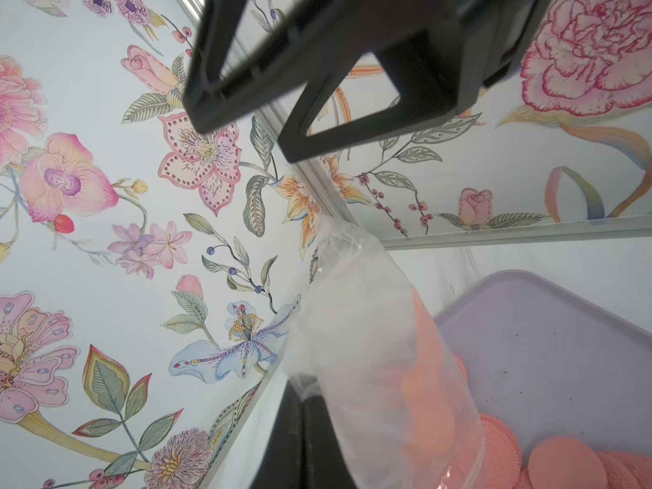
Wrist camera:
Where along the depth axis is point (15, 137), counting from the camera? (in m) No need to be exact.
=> roughly 0.28 metres
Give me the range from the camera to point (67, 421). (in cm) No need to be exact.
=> roughly 29 centimetres
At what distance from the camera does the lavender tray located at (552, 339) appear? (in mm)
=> roughly 259 millimetres
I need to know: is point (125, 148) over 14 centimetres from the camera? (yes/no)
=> yes
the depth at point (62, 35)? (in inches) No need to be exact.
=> roughly 12 inches
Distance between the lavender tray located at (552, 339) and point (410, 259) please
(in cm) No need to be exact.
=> roughly 20 centimetres
